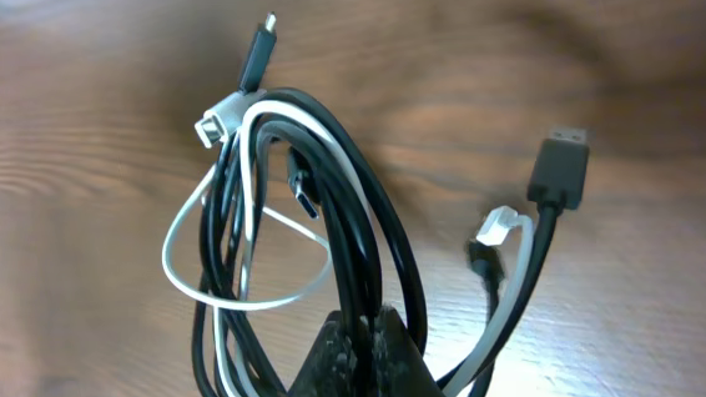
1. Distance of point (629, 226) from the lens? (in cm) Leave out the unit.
17.0
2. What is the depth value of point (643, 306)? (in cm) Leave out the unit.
16.6
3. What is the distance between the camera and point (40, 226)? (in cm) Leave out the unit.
44.4
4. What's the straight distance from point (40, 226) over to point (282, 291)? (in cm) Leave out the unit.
35.1
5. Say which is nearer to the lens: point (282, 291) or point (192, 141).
point (282, 291)
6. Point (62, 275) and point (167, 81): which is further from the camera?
point (62, 275)
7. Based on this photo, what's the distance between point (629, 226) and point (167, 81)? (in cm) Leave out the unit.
33.7
